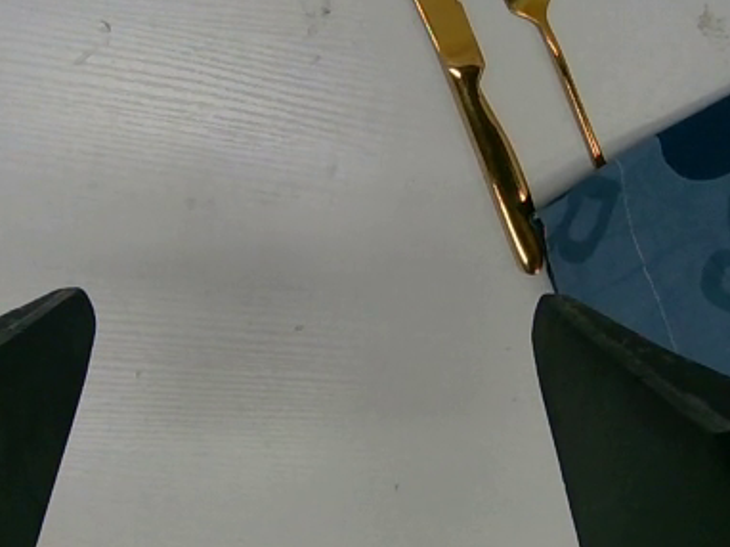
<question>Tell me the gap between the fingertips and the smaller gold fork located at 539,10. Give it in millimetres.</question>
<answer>251 mm.</answer>
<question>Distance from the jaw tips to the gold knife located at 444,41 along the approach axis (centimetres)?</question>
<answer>19.9 cm.</answer>
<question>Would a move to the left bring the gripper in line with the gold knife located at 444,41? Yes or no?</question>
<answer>No.</answer>
